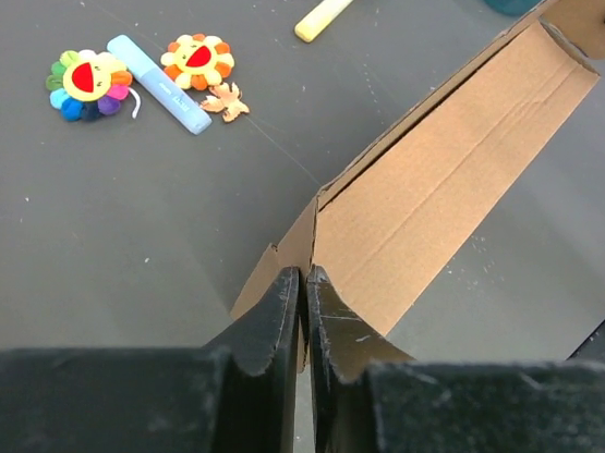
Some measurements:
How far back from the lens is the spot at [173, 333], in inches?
13.1 in
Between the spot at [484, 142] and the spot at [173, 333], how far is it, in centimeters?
26.0 cm
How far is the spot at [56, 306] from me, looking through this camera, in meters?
0.317 m
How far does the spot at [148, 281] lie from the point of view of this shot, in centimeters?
34.1 cm
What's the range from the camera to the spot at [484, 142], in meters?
0.239 m
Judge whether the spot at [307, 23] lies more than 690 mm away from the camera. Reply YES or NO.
NO
